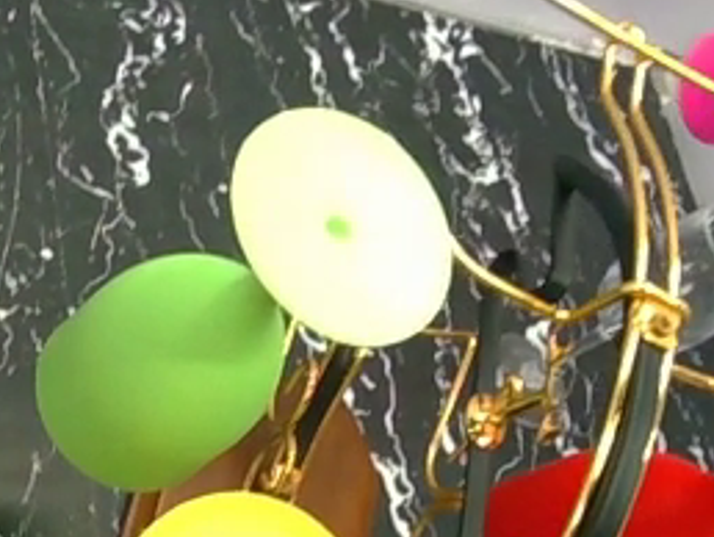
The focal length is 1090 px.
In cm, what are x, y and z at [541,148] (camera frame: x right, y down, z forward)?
(14.1, -9.0, 89.3)

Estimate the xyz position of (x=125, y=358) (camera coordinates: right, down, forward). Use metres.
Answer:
(-0.080, 0.031, 0.372)

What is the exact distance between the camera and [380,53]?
0.84m

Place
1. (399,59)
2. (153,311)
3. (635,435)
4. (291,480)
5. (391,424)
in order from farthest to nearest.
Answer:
1. (399,59)
2. (391,424)
3. (291,480)
4. (153,311)
5. (635,435)

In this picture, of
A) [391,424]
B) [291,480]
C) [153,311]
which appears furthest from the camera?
[391,424]

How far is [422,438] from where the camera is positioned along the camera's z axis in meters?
0.67

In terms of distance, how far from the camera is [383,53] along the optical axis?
2.760ft

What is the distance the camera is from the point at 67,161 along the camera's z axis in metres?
0.62

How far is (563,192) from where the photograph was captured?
43.5cm

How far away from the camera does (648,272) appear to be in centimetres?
36.3

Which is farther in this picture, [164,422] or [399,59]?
[399,59]

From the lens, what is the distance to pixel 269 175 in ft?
1.04

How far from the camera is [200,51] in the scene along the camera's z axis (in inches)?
28.88

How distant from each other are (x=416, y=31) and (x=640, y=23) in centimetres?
25.7

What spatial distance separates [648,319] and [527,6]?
651mm

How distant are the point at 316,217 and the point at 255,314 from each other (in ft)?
0.18

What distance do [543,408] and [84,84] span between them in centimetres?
39.5

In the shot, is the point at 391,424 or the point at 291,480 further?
the point at 391,424

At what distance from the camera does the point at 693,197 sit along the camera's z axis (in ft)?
3.24

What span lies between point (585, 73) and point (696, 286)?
0.40 metres

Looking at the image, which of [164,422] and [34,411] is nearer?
[164,422]

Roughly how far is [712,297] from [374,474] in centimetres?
20.9

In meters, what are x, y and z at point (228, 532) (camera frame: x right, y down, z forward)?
(-0.033, 0.068, 0.272)
